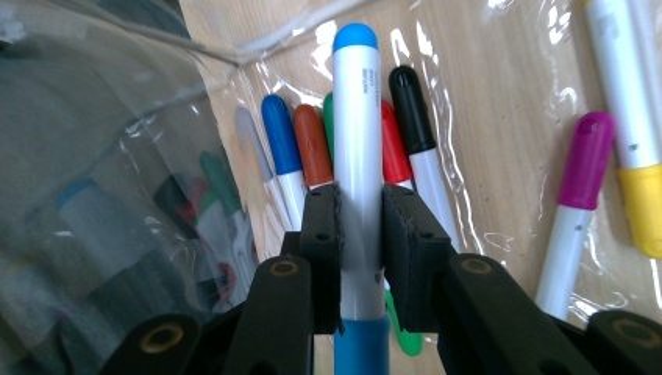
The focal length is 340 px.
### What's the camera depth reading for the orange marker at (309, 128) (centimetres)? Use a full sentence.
In this image, the depth of the orange marker at (309, 128) is roughly 18.9 centimeters.

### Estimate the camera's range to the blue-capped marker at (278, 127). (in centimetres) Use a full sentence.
The blue-capped marker at (278, 127) has a depth from the camera of 19.2 centimeters.

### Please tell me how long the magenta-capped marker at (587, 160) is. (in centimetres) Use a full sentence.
At its longest, the magenta-capped marker at (587, 160) measures roughly 4.6 centimeters.

